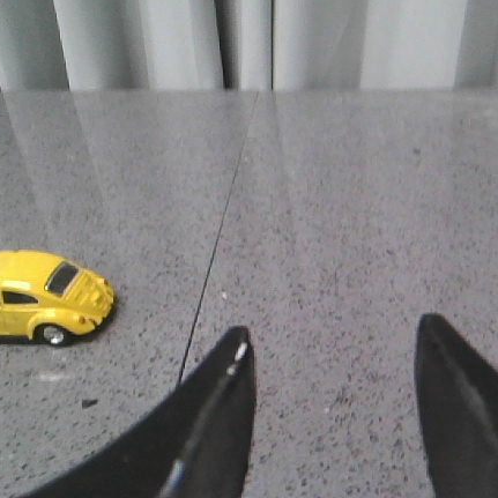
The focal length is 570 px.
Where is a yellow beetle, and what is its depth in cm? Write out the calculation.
Pixel: (25, 292)
Endpoints: (30, 338), (43, 251)
Apparent size = √((43 - 30)² + (338 - 251)²) = 88 px
Actual size ≈ 4.9 cm
Depth = focal length × actual size / apparent size = 570 × 4.9 / 88 = 31.7 cm
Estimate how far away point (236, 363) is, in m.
0.095
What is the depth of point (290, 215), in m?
0.442
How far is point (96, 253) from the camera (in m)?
0.400
